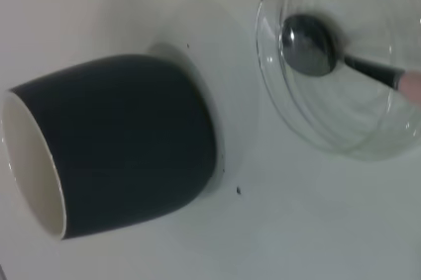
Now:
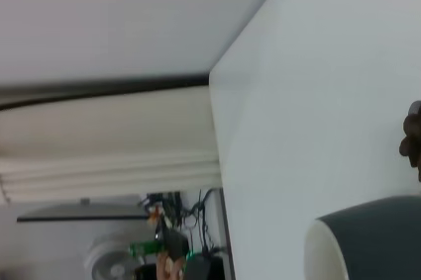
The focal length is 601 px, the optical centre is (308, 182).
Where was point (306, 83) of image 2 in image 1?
[15, 38]
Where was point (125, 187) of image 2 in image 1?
out of view
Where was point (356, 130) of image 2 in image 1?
[70, 51]
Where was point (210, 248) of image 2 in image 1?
out of view
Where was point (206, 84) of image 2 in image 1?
out of view
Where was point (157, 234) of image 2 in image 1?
out of view
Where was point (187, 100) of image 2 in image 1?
out of view
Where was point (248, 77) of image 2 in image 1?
out of view
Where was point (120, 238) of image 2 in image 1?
out of view
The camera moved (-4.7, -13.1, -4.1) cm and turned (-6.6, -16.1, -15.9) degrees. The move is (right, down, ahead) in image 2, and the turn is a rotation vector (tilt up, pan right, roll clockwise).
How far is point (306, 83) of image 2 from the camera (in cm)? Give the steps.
Same point in image 1: (15, 38)
Lens distortion: small
Corrected for the turn = (15, 38) rotated by (6.6, 16.1, 15.9) degrees = (250, -72)
Parallax in y = -72 - 83 = -155 px
Pixels from centre = -72 - 182 = -254 px
Depth = (focal length * move down - pixels from centre * move ahead) / parallax = (601 * (-13.1) - (-254) * (-4.1)) / (-155) = (-7873.1 - 1041.4) / (-155) = -8914.5 / (-155) = 57.5 cm
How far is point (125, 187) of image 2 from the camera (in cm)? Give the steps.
Same point in image 1: out of view, so can't triangulate
Depth by eye: about 94.6 cm
